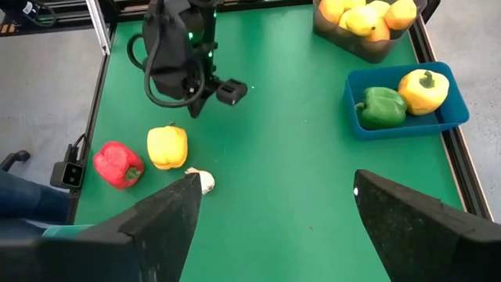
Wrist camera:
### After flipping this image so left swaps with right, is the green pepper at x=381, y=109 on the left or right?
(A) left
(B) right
(A) left

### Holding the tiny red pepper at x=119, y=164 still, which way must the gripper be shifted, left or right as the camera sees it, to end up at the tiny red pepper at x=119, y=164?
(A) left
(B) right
(A) left

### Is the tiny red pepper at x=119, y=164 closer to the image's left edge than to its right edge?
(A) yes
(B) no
(A) yes

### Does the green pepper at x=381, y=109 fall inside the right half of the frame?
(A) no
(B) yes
(B) yes

